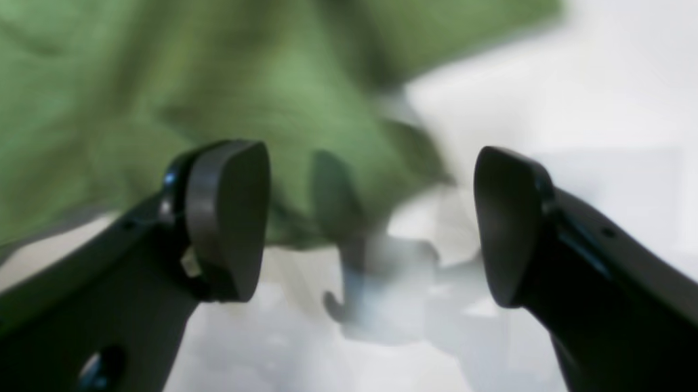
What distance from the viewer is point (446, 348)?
0.163m

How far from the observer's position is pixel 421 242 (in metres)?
0.155

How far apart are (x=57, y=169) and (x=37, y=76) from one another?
5.0cm

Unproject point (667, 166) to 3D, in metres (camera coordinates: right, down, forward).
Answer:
(0.105, -0.010, 0.116)

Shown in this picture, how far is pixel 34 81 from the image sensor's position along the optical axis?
0.209m

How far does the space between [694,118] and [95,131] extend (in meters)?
0.256

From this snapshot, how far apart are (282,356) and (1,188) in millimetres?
193

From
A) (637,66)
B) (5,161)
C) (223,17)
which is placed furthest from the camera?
(5,161)

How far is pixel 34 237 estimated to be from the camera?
231 millimetres

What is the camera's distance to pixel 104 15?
0.180 metres

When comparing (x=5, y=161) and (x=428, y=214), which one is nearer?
(x=428, y=214)

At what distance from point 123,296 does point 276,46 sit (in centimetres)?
12.1

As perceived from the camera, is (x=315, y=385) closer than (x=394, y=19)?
No

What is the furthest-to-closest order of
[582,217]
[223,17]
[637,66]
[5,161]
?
[5,161] → [223,17] → [637,66] → [582,217]

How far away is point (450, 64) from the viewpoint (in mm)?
133

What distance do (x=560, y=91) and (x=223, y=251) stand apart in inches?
4.59

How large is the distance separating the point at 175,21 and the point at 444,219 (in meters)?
0.146

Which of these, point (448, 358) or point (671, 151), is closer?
point (671, 151)

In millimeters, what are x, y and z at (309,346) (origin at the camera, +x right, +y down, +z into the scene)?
(-20, 78, 191)

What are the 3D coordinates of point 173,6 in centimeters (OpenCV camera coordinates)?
(-7.7, -8.3, 16.7)

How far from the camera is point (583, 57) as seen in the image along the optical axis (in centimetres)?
11.8

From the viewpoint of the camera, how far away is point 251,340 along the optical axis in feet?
0.672

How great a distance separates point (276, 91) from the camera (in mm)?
161
